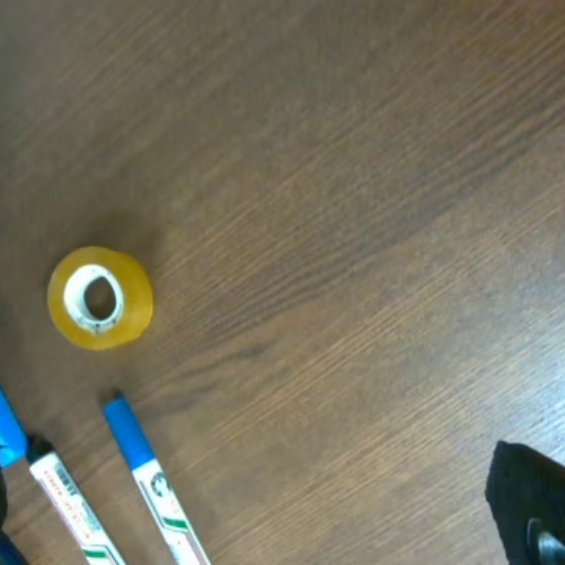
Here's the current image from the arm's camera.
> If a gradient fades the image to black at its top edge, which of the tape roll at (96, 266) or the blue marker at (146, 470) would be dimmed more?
the tape roll
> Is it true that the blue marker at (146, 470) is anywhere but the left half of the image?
no
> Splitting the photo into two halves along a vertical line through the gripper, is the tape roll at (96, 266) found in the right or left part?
left
